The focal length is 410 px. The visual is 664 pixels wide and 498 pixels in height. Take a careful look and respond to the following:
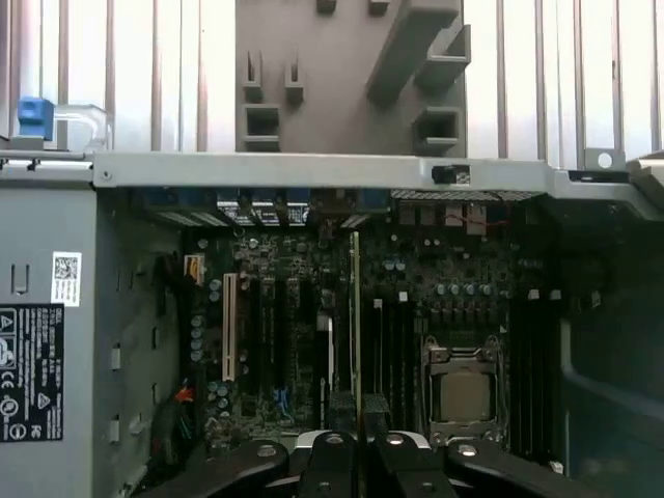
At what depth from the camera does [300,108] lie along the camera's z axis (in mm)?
365

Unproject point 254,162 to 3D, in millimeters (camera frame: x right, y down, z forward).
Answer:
(-36, -44, 197)

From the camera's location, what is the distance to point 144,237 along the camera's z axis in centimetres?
26.0

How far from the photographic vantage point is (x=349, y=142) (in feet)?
1.210

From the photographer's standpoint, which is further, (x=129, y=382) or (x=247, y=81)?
(x=247, y=81)

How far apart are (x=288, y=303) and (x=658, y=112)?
15.94 inches

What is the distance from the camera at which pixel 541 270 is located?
365mm

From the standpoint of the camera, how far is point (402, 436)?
12.1cm

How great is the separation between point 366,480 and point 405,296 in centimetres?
22.3

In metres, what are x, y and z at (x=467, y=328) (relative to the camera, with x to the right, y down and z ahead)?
(0.119, 0.064, 0.357)

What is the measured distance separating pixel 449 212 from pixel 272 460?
0.876 ft

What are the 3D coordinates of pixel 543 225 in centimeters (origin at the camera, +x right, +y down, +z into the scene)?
(19.1, -2.6, 36.7)

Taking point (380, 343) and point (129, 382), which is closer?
point (129, 382)

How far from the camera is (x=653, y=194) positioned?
0.744ft

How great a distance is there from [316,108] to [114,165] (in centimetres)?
21.6

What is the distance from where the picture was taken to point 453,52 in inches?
14.27

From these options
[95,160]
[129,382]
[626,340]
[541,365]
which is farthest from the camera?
[541,365]

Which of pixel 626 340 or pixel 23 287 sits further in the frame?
pixel 626 340

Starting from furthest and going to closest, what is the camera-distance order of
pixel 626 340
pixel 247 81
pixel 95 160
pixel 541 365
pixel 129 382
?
pixel 541 365
pixel 247 81
pixel 626 340
pixel 129 382
pixel 95 160

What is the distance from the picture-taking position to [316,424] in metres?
0.343

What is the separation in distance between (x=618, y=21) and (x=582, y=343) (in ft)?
1.049

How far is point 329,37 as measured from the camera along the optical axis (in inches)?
14.52

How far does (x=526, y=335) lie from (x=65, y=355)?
0.344m
